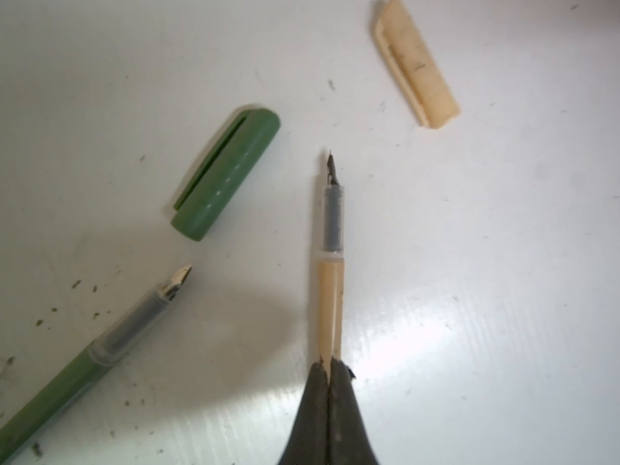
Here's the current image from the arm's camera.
(1) Suppose the robot is aiming for the green cap at [226, 173] but is positioned above the tan cap at [417, 63] by mistake. To fix this, should it move right or left? Format: JSON
Solution: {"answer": "left"}
(2) Coming at the tan cap at [417, 63] from the side nearest the gripper: is that from the right or left in the image? Format: JSON
Solution: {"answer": "left"}
(3) Trimming the image from the bottom edge upward, which of the tan cap at [417, 63] or the green cap at [226, 173] stays visible longer? Format: JSON
Solution: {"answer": "the tan cap"}
(4) If the photo were a map with north at the top, would the green cap at [226, 173] be south of the tan cap at [417, 63]? Format: JSON
Solution: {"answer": "yes"}
